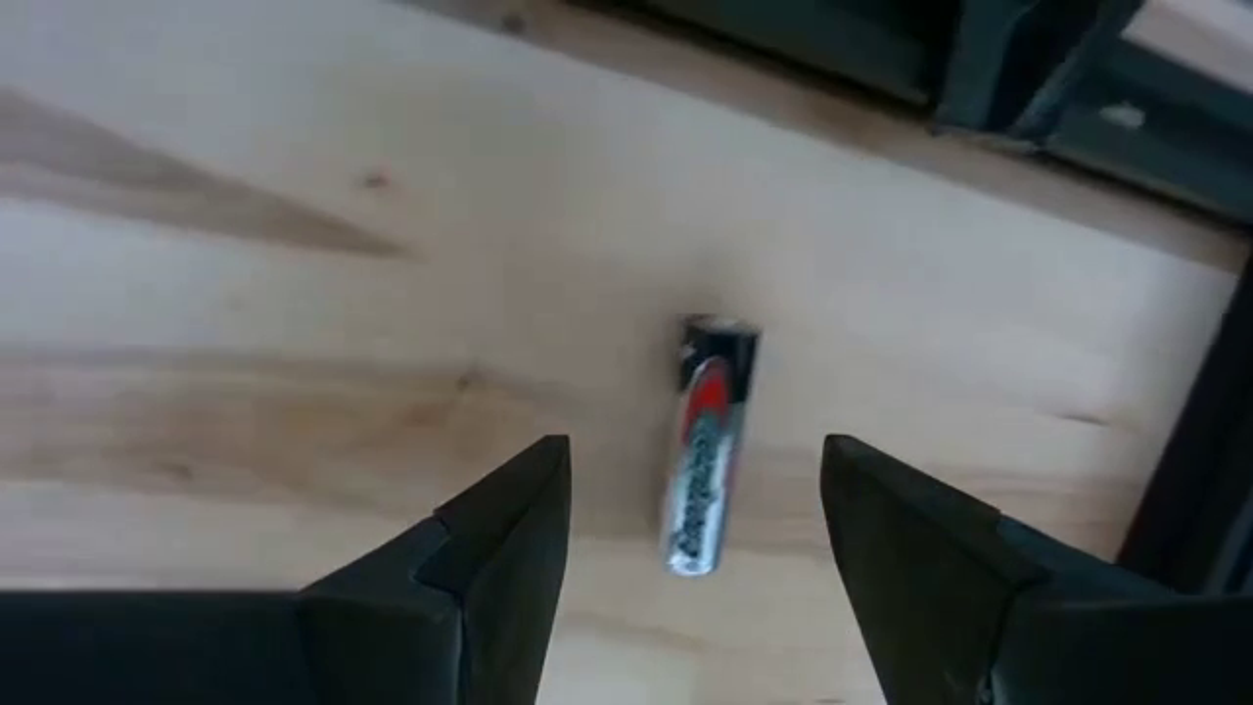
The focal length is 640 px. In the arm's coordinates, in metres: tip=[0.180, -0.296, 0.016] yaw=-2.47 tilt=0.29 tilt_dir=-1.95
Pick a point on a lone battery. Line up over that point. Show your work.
Lone battery: pixel (703, 445)
Where the gripper would land: (676, 441)
Offset right in the picture: about 0.005 m
Offset up in the picture: about -0.002 m
Picture right, in the arm's axes = (cos(yaw), sin(yaw)) = (cos(-2.47), sin(-2.47)) = (-0.783, -0.622)
Picture up, in the arm's axes = (-sin(yaw), cos(yaw)) = (0.622, -0.783)
Move = offset right * picture right + offset up * picture up = 0.005 * (-0.783, -0.622) + (-0.002) * (0.622, -0.783) = (-0.005, -0.002) m
Target = tip + move = (0.180, -0.296) + (-0.005, -0.002) = (0.175, -0.298) m
Distance to move = sqrt((-0.005)^2 + (-0.002)^2) = 0.005 m
Lined up before the move (within 0.02 m)? 0.005 < 0.02, so yes
